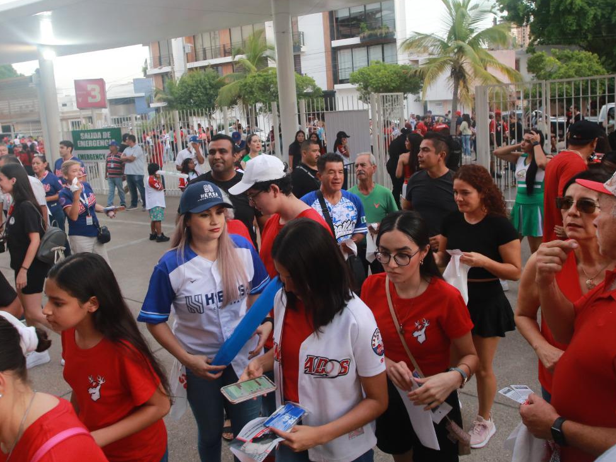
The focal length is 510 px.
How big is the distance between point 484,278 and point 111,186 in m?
11.4

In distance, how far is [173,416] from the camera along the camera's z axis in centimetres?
272

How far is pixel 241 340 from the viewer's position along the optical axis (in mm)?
2516

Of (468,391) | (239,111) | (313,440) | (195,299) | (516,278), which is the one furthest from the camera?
(239,111)

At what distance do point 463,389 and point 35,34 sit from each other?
13.5 meters

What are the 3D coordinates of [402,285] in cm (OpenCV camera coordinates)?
(44, 25, 243)

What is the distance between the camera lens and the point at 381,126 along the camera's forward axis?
431 inches

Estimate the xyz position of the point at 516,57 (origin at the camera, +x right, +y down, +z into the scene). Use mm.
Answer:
(17989, -15186, 43902)

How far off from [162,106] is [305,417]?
42177 millimetres

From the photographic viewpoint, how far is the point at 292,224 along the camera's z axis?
6.75 feet

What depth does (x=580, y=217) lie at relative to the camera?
252 cm

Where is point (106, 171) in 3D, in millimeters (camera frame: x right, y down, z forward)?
(-5392, -1609, 13101)

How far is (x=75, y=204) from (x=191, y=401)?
3705 mm

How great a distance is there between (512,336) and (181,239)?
354 cm

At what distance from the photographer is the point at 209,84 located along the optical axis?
38.9 metres

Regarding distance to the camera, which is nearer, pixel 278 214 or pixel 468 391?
pixel 278 214

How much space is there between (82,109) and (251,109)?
867 cm

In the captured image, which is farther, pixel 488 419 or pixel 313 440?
pixel 488 419

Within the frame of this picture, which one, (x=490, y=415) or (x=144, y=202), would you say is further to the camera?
(x=144, y=202)

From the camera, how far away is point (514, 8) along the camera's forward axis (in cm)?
2859

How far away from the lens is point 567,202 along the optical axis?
2.79 metres

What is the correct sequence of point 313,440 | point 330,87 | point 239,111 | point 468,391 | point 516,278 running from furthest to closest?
1. point 330,87
2. point 239,111
3. point 468,391
4. point 516,278
5. point 313,440

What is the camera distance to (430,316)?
2398 millimetres
